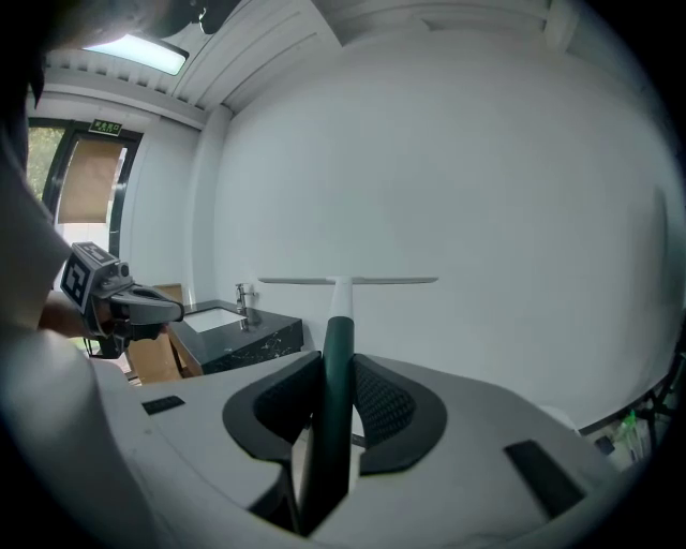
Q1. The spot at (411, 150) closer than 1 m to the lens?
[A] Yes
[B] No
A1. A

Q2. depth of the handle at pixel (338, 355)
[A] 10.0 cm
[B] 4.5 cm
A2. A

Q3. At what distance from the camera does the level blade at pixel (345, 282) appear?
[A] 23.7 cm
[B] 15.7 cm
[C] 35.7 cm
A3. B

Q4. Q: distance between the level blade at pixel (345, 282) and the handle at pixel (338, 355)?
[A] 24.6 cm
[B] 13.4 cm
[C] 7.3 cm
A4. C

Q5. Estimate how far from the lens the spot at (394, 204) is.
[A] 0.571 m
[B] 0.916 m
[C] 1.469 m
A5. A

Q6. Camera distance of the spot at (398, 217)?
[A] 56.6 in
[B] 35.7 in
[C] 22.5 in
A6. C

